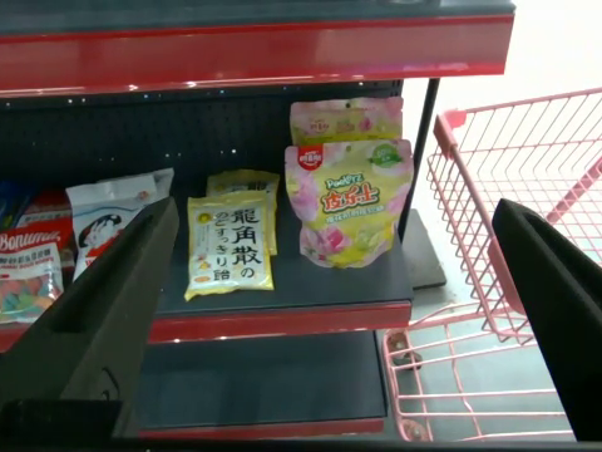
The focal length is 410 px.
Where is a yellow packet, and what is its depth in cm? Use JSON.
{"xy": [230, 256], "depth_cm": 62.8}
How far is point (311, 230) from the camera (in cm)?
59.4
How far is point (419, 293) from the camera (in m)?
1.184
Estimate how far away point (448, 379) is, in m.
1.058
